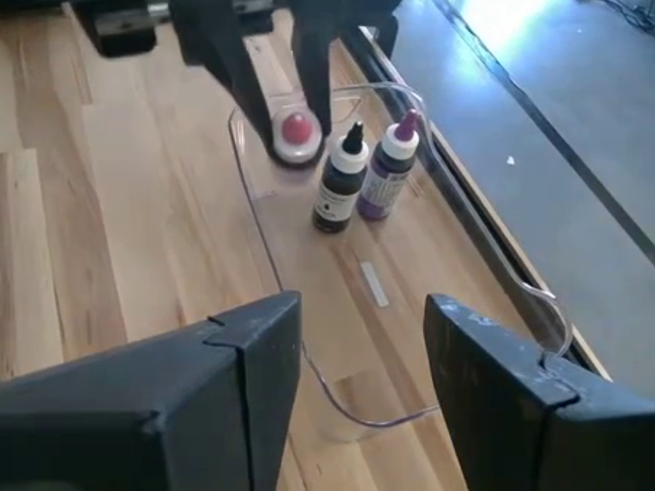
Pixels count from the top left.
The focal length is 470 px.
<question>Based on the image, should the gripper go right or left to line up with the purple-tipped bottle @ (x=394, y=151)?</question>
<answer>Right</answer>
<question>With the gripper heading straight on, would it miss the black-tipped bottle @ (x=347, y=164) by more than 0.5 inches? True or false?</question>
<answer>True</answer>
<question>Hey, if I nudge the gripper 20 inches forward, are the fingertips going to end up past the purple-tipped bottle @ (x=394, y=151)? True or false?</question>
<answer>True</answer>
